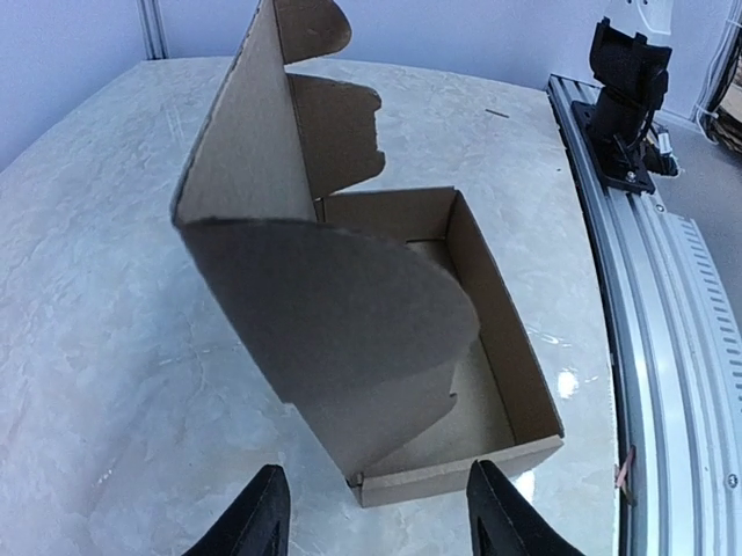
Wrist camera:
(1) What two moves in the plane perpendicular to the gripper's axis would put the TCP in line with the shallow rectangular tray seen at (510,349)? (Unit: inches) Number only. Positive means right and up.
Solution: +2.9, -1.6
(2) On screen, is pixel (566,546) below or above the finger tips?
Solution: below
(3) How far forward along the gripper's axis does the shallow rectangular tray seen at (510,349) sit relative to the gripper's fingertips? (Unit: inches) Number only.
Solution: 4.4
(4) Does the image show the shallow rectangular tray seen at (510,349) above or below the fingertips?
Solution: above
